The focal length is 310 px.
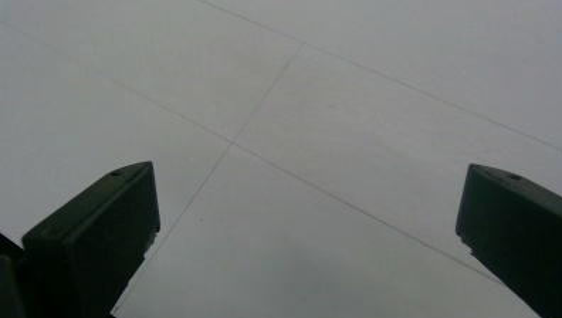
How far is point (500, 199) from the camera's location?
79 mm

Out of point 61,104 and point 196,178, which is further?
point 61,104

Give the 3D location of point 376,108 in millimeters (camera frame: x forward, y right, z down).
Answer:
(199, 62, -33)

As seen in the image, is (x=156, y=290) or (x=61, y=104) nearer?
(x=156, y=290)

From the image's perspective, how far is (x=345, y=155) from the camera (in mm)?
186

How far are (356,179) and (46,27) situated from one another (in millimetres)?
256

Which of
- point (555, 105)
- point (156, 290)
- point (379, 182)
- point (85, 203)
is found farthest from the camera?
point (555, 105)

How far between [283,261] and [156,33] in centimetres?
18.7

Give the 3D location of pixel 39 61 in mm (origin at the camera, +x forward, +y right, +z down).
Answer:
(218, -174, -70)

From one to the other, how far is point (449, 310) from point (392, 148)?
0.090 metres

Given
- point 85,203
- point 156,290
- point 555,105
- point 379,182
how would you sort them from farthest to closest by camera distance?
point 555,105, point 379,182, point 156,290, point 85,203

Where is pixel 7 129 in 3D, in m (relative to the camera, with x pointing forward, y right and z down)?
(0.195, -0.177, -0.019)

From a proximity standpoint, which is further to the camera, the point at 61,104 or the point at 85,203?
the point at 61,104

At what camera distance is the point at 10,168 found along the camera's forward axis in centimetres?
18.4

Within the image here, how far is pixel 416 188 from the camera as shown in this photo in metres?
0.178

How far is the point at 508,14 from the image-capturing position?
0.764 feet

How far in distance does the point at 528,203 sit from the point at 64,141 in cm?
22.9

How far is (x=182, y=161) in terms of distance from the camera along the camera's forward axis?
186 millimetres

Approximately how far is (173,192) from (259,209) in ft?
0.166

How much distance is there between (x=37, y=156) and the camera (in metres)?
0.188

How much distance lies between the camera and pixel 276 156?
186 millimetres

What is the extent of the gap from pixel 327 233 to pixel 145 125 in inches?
5.16

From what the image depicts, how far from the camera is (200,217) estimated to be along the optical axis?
0.171m
